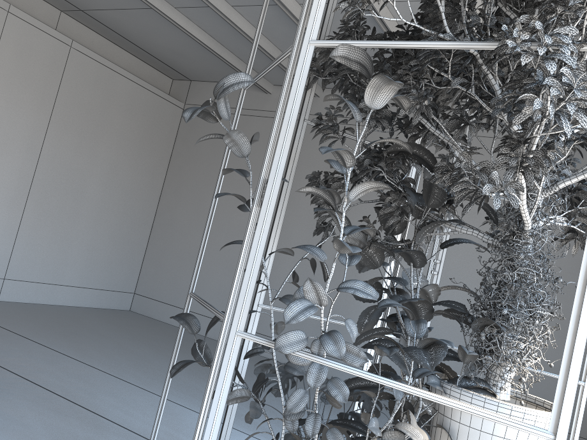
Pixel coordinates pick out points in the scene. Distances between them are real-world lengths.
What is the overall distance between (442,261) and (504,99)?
1.97m

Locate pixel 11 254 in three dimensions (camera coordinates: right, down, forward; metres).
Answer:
(-3.96, 0.49, 8.01)

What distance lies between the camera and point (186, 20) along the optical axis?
7599mm

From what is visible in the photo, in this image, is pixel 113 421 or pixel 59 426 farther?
pixel 113 421

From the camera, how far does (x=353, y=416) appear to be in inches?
115

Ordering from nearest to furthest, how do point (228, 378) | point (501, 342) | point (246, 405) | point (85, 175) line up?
1. point (228, 378)
2. point (501, 342)
3. point (246, 405)
4. point (85, 175)

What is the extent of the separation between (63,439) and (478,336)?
9.02 feet

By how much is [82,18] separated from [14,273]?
392 cm

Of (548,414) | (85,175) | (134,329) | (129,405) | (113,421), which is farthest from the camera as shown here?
(85,175)

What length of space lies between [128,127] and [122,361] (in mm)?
4580

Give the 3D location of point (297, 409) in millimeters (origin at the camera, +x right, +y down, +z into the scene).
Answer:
(13, 689, 2056)

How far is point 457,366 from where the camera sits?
725cm

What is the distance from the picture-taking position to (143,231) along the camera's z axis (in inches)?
397

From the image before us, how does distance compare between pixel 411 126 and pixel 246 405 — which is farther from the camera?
pixel 246 405

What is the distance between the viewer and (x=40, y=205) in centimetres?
828

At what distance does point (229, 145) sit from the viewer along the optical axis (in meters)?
2.30

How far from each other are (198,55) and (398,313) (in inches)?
284

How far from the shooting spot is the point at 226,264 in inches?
367

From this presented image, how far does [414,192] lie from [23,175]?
6.70 meters

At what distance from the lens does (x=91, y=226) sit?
911 cm

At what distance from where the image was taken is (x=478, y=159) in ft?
25.1

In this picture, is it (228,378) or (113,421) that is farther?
(113,421)

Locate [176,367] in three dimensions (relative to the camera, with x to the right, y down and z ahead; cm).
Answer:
(-49, 62, 240)
